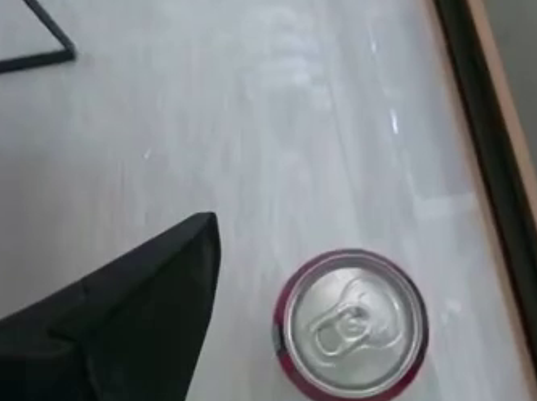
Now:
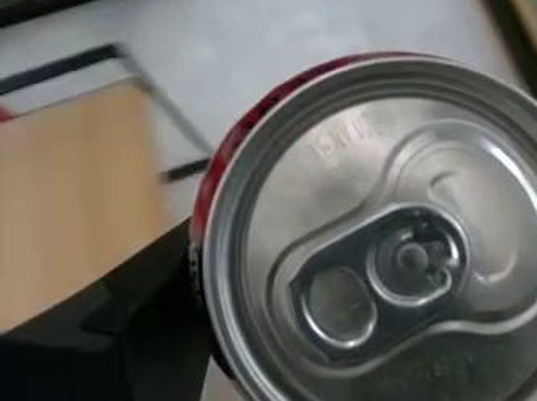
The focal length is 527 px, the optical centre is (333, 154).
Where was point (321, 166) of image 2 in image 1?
moved
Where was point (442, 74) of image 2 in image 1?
moved
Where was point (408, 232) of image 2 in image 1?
moved
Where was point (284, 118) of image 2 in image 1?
moved
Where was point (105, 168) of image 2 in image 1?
out of view
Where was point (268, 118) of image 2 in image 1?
moved
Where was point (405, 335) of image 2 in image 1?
moved
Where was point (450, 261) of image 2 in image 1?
moved
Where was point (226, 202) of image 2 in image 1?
moved
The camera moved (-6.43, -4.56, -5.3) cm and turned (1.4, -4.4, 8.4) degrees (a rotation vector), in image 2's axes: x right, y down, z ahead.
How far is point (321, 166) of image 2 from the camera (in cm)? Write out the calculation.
In image 1: it moved, so can't triangulate
Estimated depth ≈ 7.1 cm
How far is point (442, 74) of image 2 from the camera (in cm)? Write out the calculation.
In image 1: it moved, so can't triangulate
Estimated depth ≈ 7.1 cm
